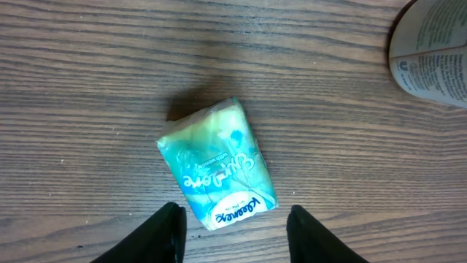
Query: Quick check: fingertips to the teal packet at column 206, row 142, along the approach axis, how far (centimetres)? Use a full sentence.
Result: For the fingertips to be even with the teal packet, the arm must advance 3.9 centimeters.
Query: Which way and how far, horizontally and vertically, to line the fingers up with the teal packet (centimetres)? Use a full sentence.
Result: The horizontal and vertical correction to target the teal packet is 1.3 centimeters left and 1.3 centimeters up.
